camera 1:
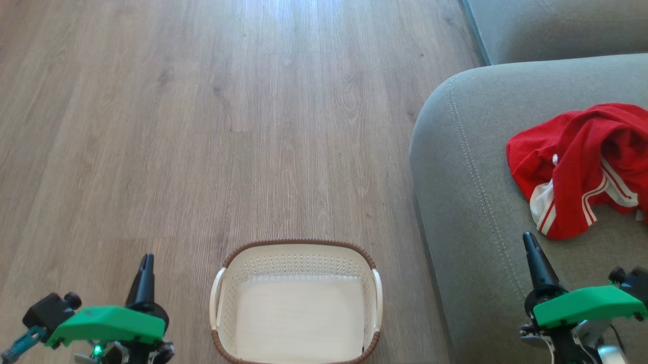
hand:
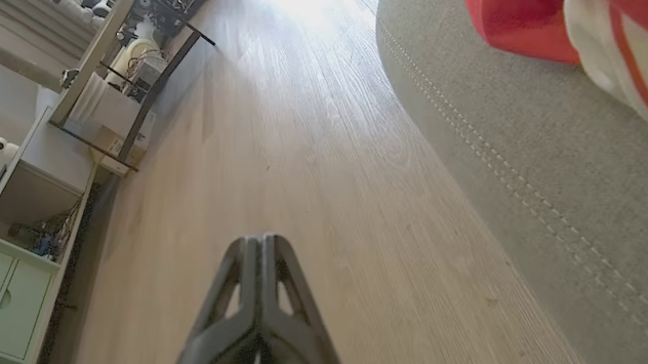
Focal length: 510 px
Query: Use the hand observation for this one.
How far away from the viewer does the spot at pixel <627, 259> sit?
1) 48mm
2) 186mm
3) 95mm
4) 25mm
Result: 2
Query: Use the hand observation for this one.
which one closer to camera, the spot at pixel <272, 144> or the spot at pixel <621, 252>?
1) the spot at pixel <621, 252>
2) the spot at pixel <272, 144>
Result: 1
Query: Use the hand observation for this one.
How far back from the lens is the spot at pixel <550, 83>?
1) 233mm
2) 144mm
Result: 1
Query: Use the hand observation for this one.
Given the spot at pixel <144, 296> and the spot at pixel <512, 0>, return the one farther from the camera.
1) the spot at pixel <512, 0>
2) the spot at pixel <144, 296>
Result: 2
